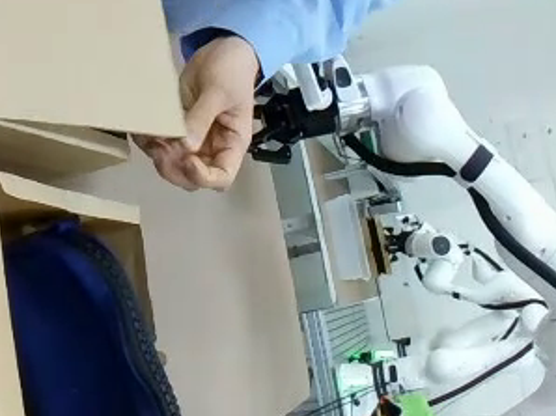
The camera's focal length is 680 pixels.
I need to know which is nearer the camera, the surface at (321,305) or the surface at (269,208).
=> surface at (269,208)
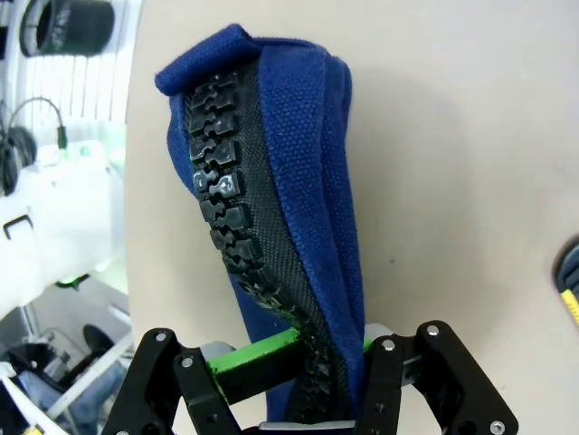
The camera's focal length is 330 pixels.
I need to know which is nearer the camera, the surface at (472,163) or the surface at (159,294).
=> surface at (472,163)
